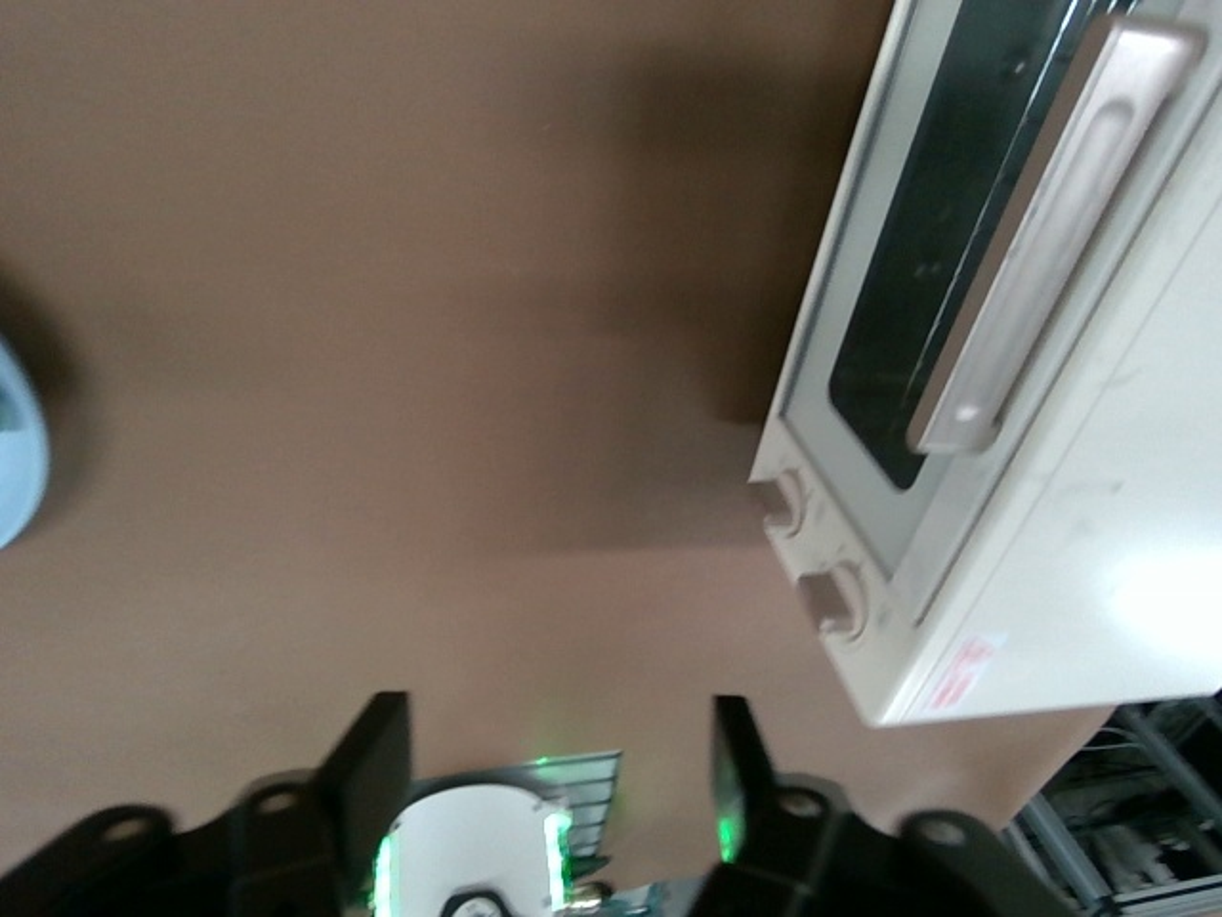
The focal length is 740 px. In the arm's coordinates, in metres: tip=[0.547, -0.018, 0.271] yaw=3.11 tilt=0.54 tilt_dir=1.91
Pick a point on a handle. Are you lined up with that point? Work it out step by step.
Handle: pixel (1041, 241)
Where the gripper would land: (484, 258)
Gap right in the image ~ 0.158 m
Gap up in the image ~ 0.057 m
Image right, in the arm's axes = (cos(yaw), sin(yaw)) = (cos(3.11), sin(3.11)) = (-1.000, 0.032)
Image up, in the arm's axes = (-sin(yaw), cos(yaw)) = (-0.032, -1.000)
Move = gap right * image right + gap up * image up = 0.158 * (-1.000, 0.032) + 0.057 * (-0.032, -1.000) = (-0.160, -0.052) m
New position = tip + move = (0.547, -0.018) + (-0.160, -0.052) = (0.387, -0.070) m
Length of the move = sqrt((-0.160)**2 + (-0.052)**2) = 0.168 m
Lined up (within 0.02 m)? 0.168 >= 0.02, so no
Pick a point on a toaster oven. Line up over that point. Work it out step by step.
Toaster oven: pixel (1041, 383)
Where the gripper would land: (484, 258)
Gap right in the image ~ 0.168 m
Gap up in the image ~ 0.012 m, after correcting for the viewing angle (in raw pixels, the point is below the landing spot)
Image right, in the arm's axes = (cos(yaw), sin(yaw)) = (cos(3.11), sin(3.11)) = (-1.000, 0.032)
Image up, in the arm's axes = (-sin(yaw), cos(yaw)) = (-0.032, -1.000)
Move = gap right * image right + gap up * image up = 0.168 * (-1.000, 0.032) + 0.012 * (-0.032, -1.000) = (-0.168, -0.007) m
New position = tip + move = (0.547, -0.018) + (-0.168, -0.007) = (0.379, -0.025) m
Length of the move = sqrt((-0.168)**2 + (-0.007)**2) = 0.168 m
Lined up before moving (within 0.02 m)? 0.168 >= 0.02, so no
